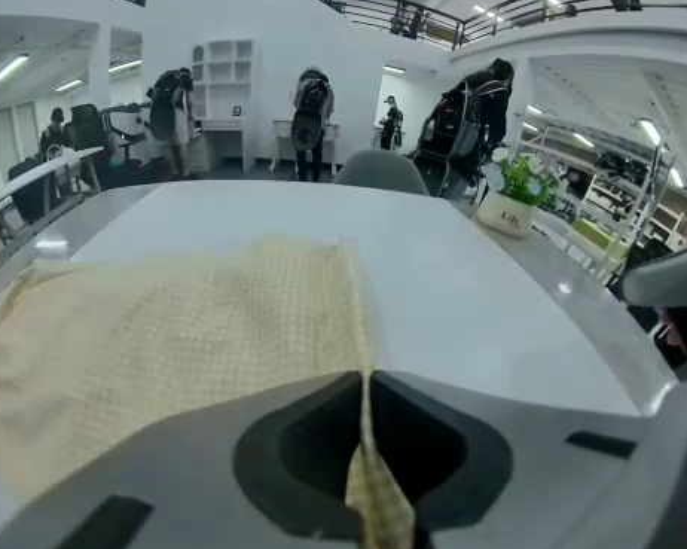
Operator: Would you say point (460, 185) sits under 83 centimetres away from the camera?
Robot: no
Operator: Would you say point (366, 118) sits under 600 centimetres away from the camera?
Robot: yes
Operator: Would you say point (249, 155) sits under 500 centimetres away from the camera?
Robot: yes
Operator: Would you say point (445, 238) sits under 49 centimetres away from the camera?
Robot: yes
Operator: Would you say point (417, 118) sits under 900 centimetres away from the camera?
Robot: yes
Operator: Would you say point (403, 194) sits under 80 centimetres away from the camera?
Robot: yes
